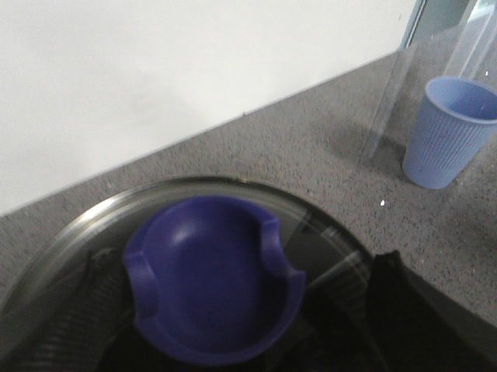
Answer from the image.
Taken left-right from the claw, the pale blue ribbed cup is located 20 cm to the right.
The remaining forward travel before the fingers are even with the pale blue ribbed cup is 26 cm.
